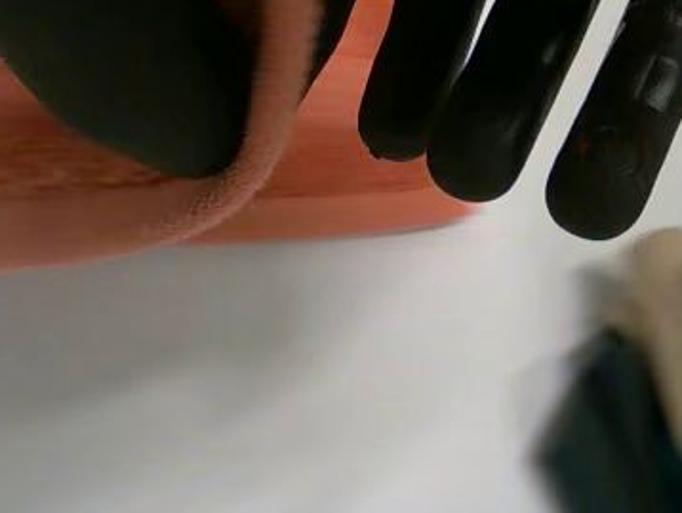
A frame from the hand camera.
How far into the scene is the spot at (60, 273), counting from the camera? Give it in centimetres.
21.8
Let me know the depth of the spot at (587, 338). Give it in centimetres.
35.3
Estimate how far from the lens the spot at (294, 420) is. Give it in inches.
9.9
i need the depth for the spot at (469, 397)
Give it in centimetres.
30.0
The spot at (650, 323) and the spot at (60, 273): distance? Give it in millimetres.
219
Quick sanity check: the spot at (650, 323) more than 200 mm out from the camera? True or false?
True
